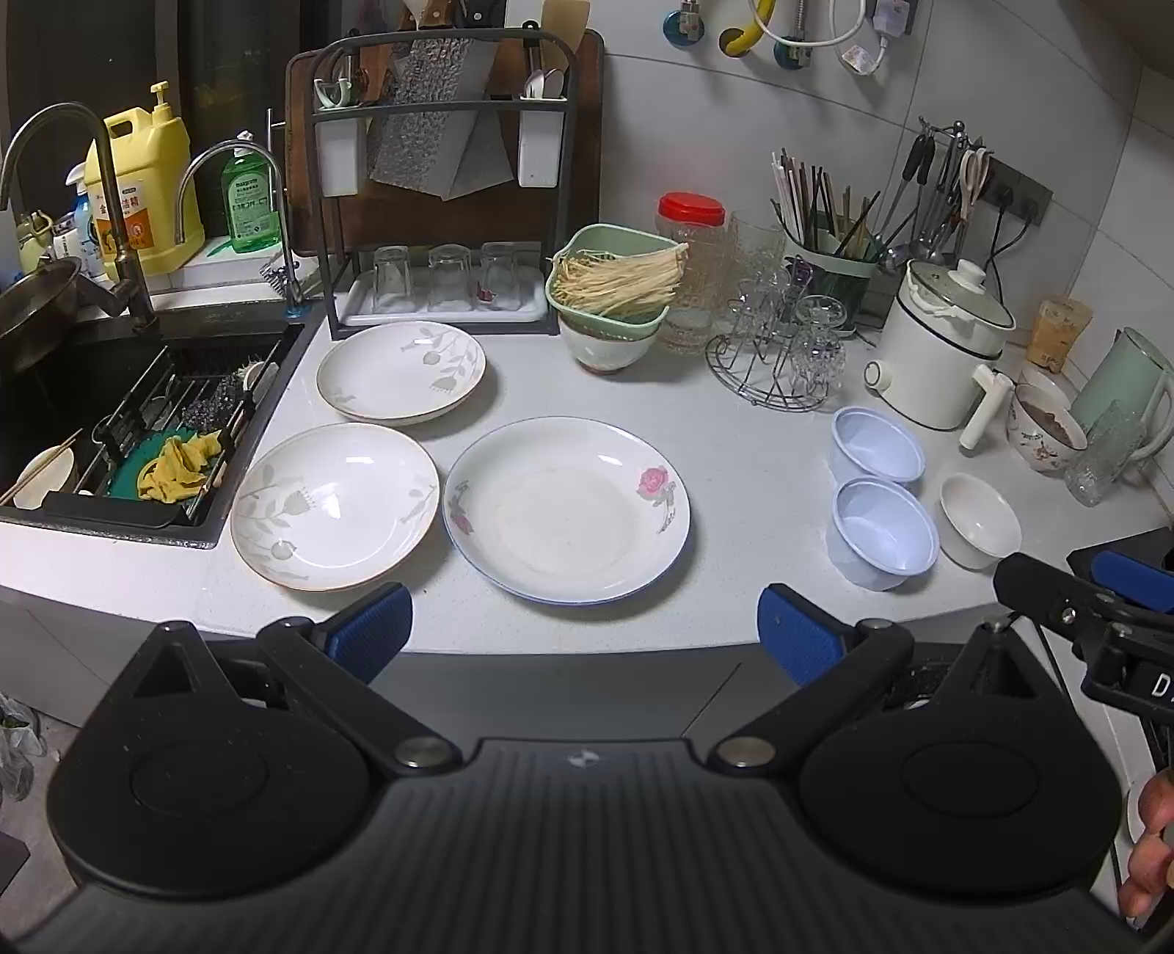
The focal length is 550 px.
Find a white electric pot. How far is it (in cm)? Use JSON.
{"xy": [940, 346], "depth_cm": 57.1}
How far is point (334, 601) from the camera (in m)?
0.387
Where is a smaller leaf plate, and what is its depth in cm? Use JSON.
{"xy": [402, 371], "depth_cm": 59.7}
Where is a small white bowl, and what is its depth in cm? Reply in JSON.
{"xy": [980, 519], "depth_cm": 50.6}
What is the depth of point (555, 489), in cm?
49.0
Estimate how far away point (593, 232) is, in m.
0.606
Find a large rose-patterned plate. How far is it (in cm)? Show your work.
Location: (567, 508)
Edges: (443, 494), (690, 529)
Size in pixels = sqrt((690 - 443)^2 + (529 - 494)^2) = 249 px
Real size: about 20.2 cm
Depth = focal length * real size / size in pixels = 550 * 20.2 / 249 = 44.6 cm
